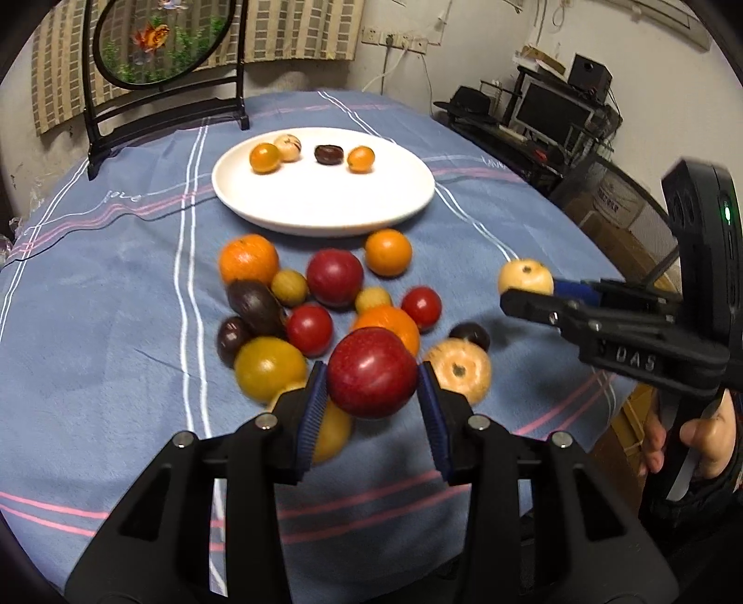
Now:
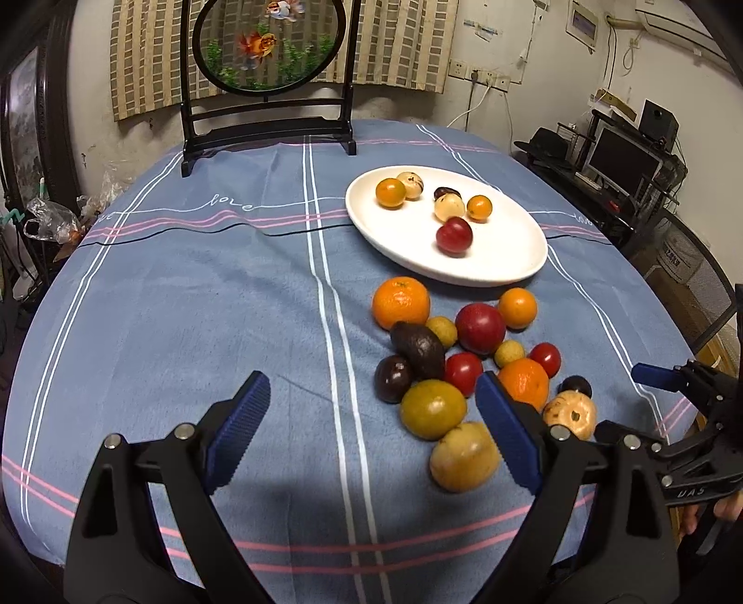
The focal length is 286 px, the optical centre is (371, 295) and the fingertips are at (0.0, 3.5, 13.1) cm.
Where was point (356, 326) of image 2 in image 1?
[204, 292]
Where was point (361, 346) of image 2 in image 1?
[209, 312]
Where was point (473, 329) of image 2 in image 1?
[323, 280]
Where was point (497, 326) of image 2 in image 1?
[349, 273]
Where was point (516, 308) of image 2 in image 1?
[381, 252]
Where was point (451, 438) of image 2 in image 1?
[274, 398]
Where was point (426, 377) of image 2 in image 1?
[257, 334]
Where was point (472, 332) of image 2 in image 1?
[321, 283]
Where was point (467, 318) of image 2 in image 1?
[316, 269]
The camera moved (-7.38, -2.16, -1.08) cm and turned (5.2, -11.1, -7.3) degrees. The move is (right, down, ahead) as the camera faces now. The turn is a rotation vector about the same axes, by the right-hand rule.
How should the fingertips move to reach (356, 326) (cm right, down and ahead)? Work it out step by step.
Same point in image 1: (204, 292)
Lens distortion: too large to triangulate
Estimated depth ≈ 21.8 cm
Right of the camera = (x − centre x) × depth ÷ focal length = (356 − 371) × 21.8 ÷ 286 = -1.1 cm
Down from the camera = (y − centre y) × depth ÷ focal length = (326 − 295) × 21.8 ÷ 286 = 2.4 cm
Offset = (right, down, depth) − fingertips = (-1.1, 2.4, 21.8) − (0.0, 3.5, 13.1) = (-1.1, -1.1, 8.7) cm
Between the fingers? no
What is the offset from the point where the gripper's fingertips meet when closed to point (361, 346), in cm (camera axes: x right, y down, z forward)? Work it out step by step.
Same point in image 1: (209, 312)
Lens distortion: too large to triangulate
Estimated depth ≈ 21.1 cm
Right of the camera = (x − centre x) × depth ÷ focal length = (361 − 371) × 21.1 ÷ 286 = -0.7 cm
Down from the camera = (y − centre y) × depth ÷ focal length = (346 − 295) × 21.1 ÷ 286 = 3.8 cm
Offset = (right, down, depth) − fingertips = (-0.7, 3.8, 21.1) − (0.0, 3.5, 13.1) = (-0.7, 0.3, 8.0) cm
Between the fingers? no
